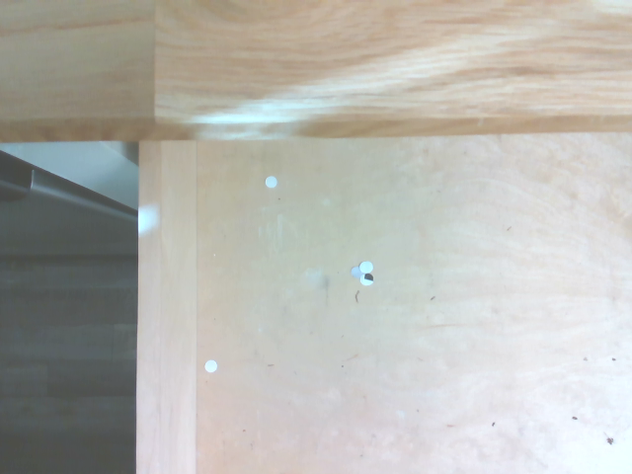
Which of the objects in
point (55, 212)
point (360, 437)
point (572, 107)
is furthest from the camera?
point (55, 212)

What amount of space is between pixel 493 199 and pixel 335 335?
0.137 meters

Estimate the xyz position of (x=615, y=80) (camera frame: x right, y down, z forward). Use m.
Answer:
(0.109, -0.055, 0.221)

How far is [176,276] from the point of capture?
379 mm

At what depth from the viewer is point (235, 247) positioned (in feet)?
1.299

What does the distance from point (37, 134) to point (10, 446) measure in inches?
53.75

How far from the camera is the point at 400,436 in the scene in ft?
1.275

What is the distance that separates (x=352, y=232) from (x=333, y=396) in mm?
108

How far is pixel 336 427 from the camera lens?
15.33 inches

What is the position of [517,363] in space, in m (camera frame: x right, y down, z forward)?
(0.130, 0.086, 0.391)

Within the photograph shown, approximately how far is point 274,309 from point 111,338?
1080mm

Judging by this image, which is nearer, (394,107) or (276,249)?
(394,107)

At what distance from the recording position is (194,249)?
0.394 metres

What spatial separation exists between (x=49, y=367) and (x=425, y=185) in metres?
1.219

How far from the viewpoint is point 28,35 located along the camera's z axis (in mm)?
225

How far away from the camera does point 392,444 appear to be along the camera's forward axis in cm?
38.9

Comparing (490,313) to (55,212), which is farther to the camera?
(55,212)

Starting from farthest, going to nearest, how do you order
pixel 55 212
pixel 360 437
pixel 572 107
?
1. pixel 55 212
2. pixel 360 437
3. pixel 572 107

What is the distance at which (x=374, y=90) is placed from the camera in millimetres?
222

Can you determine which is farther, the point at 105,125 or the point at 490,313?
the point at 490,313

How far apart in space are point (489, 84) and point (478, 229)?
0.187 meters

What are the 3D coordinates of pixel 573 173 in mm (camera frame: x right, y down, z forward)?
(168, -38, 396)

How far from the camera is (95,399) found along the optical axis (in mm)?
1350
